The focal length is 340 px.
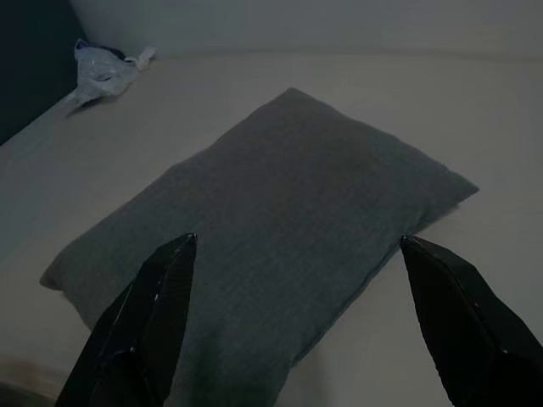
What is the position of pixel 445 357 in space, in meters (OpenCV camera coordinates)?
(0.043, 0.039, 0.085)

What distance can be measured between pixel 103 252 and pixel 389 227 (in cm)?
26.3

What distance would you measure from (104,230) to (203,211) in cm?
10.2

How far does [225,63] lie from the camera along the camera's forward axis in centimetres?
85.2

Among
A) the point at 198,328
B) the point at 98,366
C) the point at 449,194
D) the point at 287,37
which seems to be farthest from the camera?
the point at 287,37

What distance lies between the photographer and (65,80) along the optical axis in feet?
2.874

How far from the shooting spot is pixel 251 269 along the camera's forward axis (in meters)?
0.273

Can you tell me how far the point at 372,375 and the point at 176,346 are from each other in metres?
0.269

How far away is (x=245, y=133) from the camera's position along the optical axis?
0.392m

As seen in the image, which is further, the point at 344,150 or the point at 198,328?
the point at 344,150

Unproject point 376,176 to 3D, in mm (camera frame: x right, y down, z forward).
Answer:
(101, -22, 331)

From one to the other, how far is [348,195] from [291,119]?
12.6 cm

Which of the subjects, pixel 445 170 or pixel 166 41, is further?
pixel 166 41

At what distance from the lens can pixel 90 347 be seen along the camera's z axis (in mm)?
68

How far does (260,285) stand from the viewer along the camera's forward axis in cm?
26.6

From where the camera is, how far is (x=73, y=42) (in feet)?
2.880

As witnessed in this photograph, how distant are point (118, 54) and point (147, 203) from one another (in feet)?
2.495

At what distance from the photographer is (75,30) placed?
2.873 ft

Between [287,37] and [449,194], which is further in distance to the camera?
[287,37]

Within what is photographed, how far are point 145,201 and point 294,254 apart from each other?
162 millimetres

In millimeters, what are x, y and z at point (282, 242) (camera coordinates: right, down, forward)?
(9, 35, 287)

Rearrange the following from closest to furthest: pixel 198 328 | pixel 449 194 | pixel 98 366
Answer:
pixel 98 366, pixel 198 328, pixel 449 194

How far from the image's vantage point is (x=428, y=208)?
335 millimetres
